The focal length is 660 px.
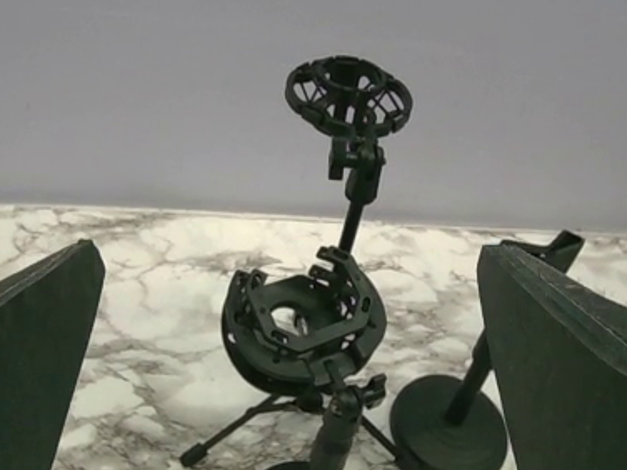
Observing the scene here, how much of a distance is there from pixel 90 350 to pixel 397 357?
0.298 m

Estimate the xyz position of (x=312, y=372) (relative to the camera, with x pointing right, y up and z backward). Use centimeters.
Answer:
(0.0, -8.2, -40.3)

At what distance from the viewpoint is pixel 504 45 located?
694 mm

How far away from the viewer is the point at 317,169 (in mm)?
776

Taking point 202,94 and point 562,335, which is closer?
point 562,335

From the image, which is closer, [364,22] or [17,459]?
[17,459]

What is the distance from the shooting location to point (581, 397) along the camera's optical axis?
0.310 feet

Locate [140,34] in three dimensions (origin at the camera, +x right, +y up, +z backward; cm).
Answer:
(-17.1, 20.0, -63.5)

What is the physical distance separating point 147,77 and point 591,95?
1.664 feet

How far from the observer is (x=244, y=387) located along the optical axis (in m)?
0.616

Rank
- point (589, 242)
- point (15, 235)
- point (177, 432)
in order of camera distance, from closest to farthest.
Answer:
1. point (177, 432)
2. point (15, 235)
3. point (589, 242)

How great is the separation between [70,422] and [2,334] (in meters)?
0.498

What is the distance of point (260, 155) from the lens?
2.469ft

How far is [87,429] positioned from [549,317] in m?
0.528

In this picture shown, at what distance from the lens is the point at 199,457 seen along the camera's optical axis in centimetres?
54.6

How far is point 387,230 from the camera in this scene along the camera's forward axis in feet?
2.696

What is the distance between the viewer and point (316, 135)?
0.744 metres

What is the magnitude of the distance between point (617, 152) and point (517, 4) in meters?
0.269

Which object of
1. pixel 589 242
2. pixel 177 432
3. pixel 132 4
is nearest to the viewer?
pixel 177 432

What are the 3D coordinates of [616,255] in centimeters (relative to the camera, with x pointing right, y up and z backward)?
(40.4, -2.7, -86.6)

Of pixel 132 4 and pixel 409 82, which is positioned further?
pixel 409 82

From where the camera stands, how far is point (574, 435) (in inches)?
3.83

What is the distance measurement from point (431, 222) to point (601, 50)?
0.291 m
